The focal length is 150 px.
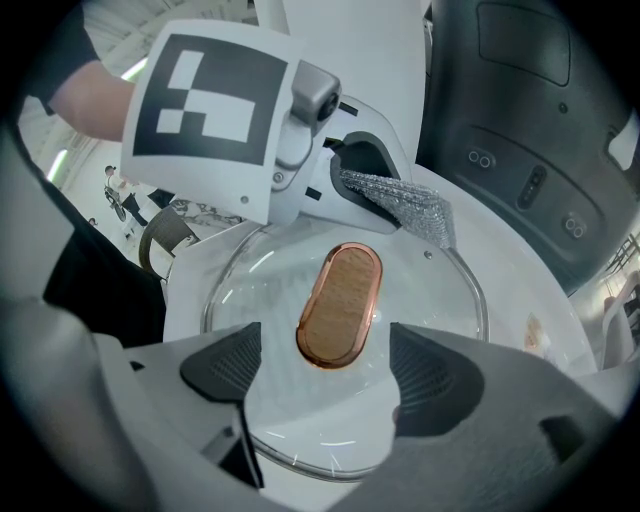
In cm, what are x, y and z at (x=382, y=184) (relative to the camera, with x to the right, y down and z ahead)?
(4.8, -5.3, 11.2)

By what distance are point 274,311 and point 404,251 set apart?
0.188 metres

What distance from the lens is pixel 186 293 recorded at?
0.546ft

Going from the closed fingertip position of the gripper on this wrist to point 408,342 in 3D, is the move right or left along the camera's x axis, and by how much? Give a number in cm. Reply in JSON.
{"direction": "right", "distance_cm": 4.1}

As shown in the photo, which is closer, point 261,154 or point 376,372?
point 261,154

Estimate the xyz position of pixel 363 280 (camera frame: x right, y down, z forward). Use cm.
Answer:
(2.2, 1.7, 8.2)

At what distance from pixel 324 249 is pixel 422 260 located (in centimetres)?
13.5

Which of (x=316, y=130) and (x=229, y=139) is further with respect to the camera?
(x=316, y=130)

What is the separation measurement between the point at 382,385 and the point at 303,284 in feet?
0.491

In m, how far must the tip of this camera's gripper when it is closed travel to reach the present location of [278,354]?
0.083

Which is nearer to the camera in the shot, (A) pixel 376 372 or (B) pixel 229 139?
(B) pixel 229 139

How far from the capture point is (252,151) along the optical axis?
0.061 metres

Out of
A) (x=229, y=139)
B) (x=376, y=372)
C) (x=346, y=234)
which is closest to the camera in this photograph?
(x=229, y=139)

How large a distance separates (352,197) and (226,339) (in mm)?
126

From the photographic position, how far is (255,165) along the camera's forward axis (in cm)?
6.5

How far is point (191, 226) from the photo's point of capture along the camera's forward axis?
49.4 centimetres

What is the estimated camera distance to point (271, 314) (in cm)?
16.8

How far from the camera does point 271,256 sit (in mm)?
205

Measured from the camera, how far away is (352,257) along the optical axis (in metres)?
0.089

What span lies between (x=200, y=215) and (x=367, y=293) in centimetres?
66.3

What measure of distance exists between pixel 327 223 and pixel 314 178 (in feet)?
0.365

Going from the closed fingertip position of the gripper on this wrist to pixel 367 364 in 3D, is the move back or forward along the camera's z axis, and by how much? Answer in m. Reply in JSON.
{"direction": "forward", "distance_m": 0.028}

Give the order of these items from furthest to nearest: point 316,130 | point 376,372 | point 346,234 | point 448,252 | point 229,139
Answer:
point 346,234, point 448,252, point 376,372, point 316,130, point 229,139

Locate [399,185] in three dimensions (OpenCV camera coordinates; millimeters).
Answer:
(57, -49, 102)

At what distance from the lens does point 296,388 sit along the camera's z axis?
122 millimetres

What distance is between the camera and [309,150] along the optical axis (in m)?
0.095

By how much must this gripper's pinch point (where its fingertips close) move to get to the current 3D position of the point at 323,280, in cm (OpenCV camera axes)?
(0.7, -3.6, -2.3)
